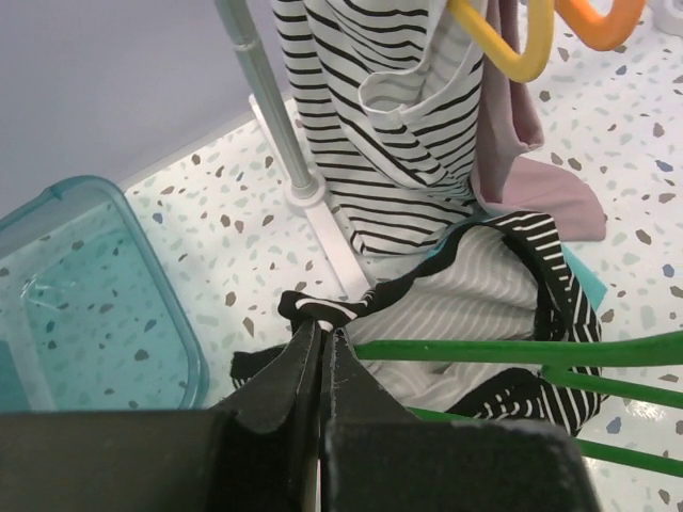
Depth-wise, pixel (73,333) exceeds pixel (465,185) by 6 inches.
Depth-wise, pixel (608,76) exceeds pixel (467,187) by 6 inches.
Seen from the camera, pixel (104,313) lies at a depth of 22 inches.
